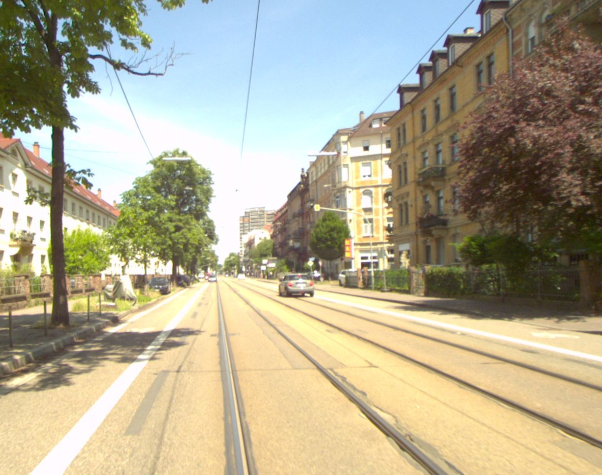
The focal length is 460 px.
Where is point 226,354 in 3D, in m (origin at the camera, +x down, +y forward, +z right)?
(2.43, 9.32, -1.62)

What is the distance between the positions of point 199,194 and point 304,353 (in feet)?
136

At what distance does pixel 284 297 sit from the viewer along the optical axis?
3009cm

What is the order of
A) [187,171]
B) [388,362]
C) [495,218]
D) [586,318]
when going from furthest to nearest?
1. [187,171]
2. [495,218]
3. [586,318]
4. [388,362]

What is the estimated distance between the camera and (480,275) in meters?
21.5

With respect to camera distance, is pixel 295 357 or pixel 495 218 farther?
pixel 495 218

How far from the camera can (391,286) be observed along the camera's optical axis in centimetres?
3145

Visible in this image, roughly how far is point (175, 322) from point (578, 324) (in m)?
11.7

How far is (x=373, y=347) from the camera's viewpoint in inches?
401

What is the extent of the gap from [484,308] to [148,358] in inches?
557

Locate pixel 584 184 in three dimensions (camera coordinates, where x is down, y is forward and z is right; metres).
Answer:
(-1.37, 15.00, 7.65)

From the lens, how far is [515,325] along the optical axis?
14.7 metres

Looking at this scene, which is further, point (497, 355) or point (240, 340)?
point (240, 340)

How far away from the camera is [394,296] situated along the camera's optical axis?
2858 cm

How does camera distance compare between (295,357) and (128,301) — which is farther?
(128,301)

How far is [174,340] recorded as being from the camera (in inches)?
448

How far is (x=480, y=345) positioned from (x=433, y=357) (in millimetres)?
1917

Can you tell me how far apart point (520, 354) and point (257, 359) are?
4.88 metres

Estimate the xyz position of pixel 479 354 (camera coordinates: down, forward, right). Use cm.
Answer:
(224, 941, 322)

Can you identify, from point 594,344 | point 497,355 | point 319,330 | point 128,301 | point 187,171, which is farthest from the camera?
point 187,171

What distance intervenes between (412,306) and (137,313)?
12.2 m

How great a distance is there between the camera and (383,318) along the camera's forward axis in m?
16.3

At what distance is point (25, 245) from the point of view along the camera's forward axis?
3065cm
